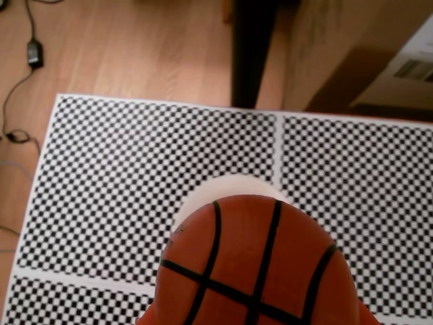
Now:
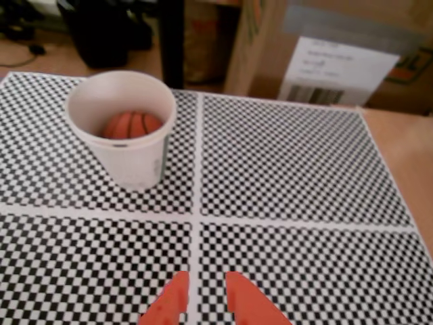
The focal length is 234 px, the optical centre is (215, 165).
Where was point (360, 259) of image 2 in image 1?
out of view
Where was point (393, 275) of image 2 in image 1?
out of view
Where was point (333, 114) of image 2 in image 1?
out of view
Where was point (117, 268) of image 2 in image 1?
out of view
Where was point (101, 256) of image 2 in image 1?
out of view
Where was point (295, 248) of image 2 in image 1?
out of view
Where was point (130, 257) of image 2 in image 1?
out of view
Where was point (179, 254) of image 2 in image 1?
out of view
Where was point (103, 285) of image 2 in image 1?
out of view
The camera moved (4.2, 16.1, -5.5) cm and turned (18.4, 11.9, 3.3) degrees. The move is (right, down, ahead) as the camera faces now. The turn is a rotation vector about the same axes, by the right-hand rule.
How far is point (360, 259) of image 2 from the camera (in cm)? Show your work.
Match in image 1: out of view, so can't triangulate
Depth ≈ 25.7 cm
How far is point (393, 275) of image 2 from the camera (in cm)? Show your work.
Match in image 1: out of view, so can't triangulate
Depth ≈ 25.4 cm
